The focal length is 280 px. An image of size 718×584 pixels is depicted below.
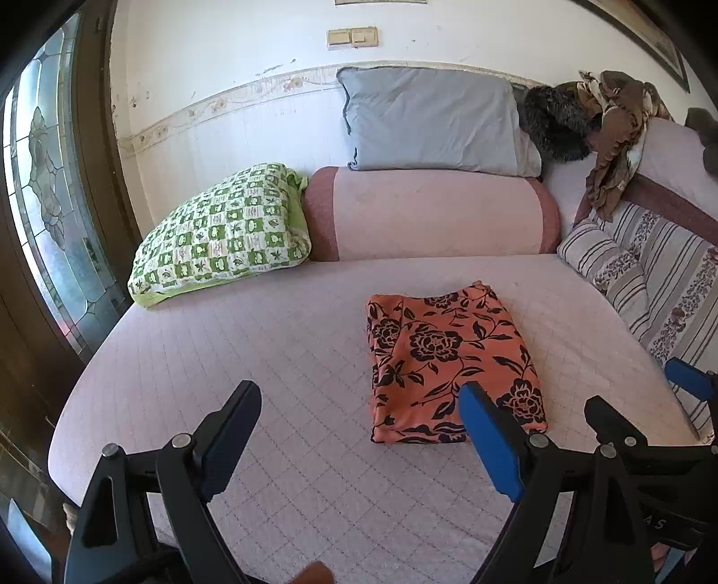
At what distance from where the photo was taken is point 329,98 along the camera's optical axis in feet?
2.572

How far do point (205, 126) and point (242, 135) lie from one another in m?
0.180

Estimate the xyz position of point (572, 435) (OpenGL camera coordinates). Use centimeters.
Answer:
(30.4, -18.2, -27.1)

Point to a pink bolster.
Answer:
(431,216)

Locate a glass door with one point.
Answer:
[45, 202]

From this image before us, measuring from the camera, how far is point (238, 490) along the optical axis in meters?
0.256

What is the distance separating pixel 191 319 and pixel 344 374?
40.3cm

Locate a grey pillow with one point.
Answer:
(431, 121)

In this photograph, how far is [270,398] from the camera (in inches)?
14.94

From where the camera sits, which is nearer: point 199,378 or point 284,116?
point 199,378

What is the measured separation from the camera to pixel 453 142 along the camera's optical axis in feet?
2.400

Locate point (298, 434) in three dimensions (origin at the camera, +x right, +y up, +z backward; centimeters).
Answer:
(-8.0, -16.6, -32.8)

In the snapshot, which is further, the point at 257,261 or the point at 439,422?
the point at 257,261

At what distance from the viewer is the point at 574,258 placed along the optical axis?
0.636 m

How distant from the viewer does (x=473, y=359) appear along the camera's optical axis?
1.167ft

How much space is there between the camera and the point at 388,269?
67.8cm

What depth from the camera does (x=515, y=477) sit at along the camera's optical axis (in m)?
0.061

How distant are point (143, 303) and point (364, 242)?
2.078 ft

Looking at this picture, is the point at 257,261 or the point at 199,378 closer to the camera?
the point at 199,378

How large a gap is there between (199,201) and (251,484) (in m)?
0.697

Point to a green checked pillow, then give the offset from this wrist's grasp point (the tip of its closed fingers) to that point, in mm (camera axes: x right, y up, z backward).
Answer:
(225, 234), offset (-320, 209, -455)

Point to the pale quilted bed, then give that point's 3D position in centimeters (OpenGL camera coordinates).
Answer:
(269, 360), at (-15.1, -8.9, -44.4)
